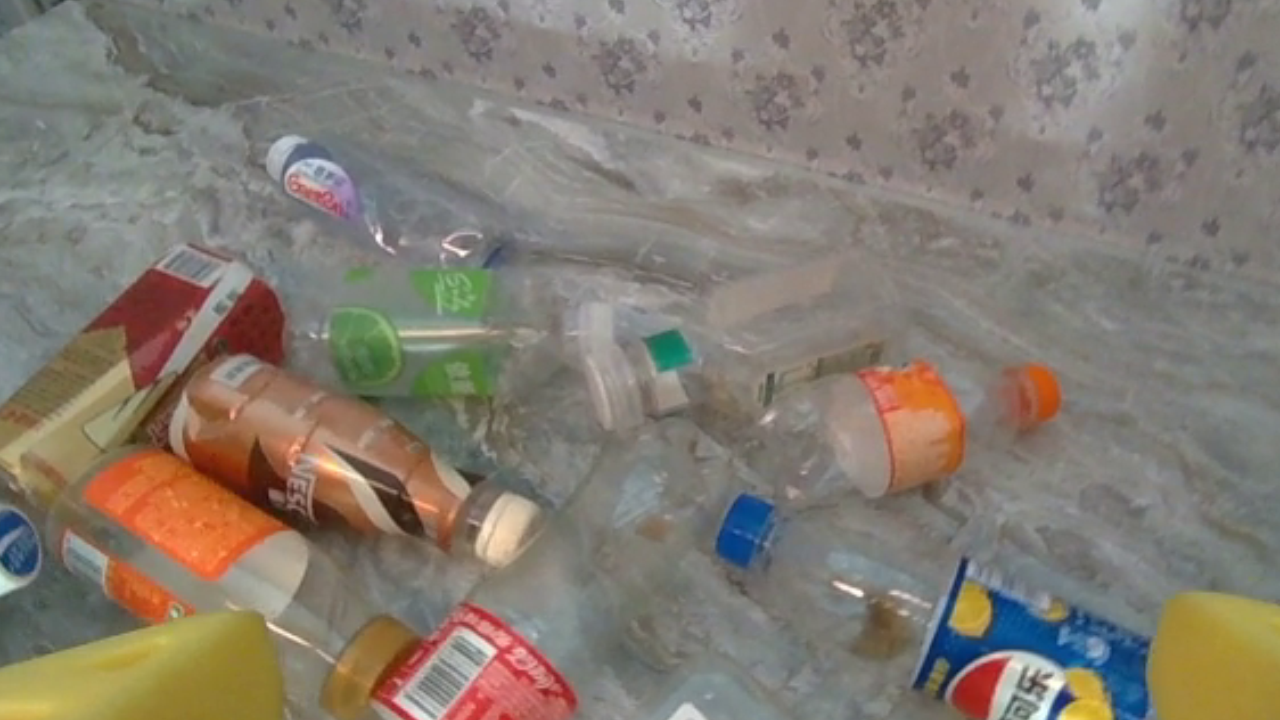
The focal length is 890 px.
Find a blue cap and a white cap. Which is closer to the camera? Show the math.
Blue cap: at (750, 522), depth: about 37.6 cm
White cap: at (5, 536), depth: about 30.4 cm
Compare the depths: 30.4 < 37.6
Closer to the camera: white cap
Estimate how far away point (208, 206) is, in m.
0.570
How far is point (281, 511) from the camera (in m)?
0.387
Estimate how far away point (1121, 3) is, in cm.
48.5
